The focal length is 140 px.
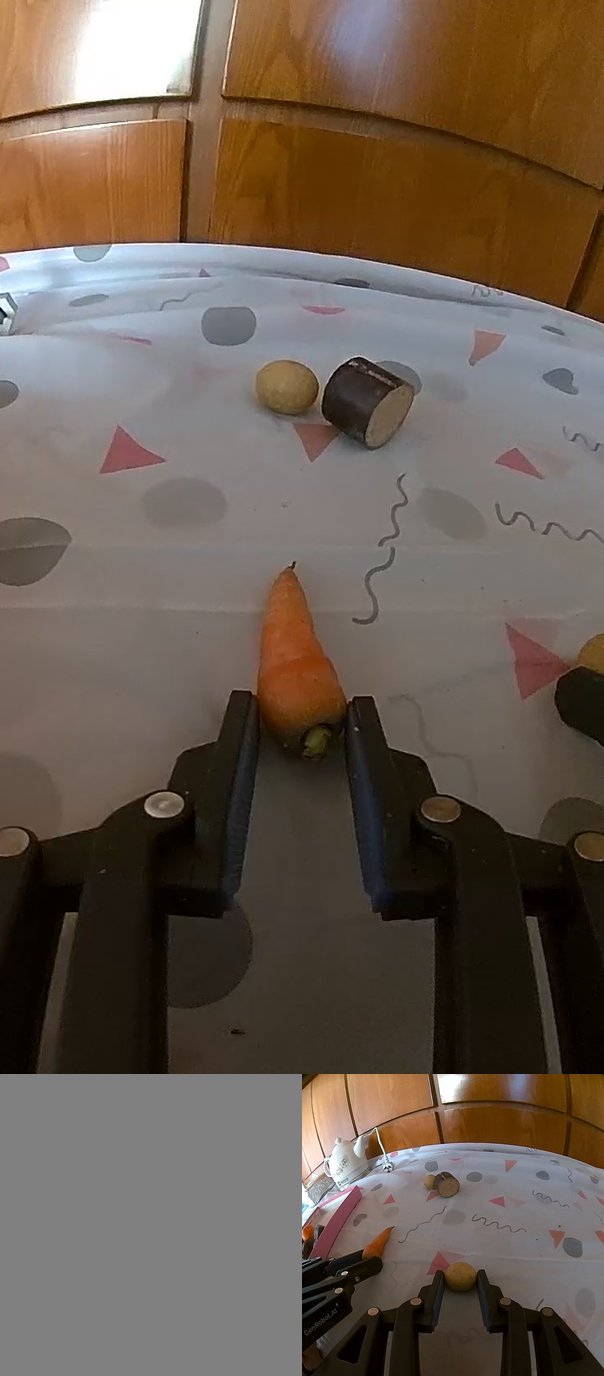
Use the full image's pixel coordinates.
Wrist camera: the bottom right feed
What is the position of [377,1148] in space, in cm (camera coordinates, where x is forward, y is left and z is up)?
(45.5, 30.0, 30.7)

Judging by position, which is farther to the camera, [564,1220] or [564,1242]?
[564,1220]

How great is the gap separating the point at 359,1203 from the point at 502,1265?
0.28 metres

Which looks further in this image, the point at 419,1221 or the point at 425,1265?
the point at 419,1221

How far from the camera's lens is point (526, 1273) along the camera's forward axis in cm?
11.2

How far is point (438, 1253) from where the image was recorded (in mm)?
143

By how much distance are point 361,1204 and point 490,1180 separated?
253 millimetres

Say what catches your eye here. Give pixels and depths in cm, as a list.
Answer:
- small round yellowish fruit (461, 1279): 10.3 cm

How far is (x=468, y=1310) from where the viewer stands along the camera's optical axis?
0.10m

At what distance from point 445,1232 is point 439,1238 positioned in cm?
1.0

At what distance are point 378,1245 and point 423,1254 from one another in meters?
0.06

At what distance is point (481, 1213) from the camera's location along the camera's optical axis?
0.593 ft

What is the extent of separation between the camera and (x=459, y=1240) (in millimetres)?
151

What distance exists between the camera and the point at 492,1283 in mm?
111

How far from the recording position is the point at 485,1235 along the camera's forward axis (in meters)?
0.15

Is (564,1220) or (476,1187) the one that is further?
(476,1187)

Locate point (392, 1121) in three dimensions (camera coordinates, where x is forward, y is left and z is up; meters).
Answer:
(0.370, 0.213, 0.366)

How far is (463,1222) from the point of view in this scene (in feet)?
0.56
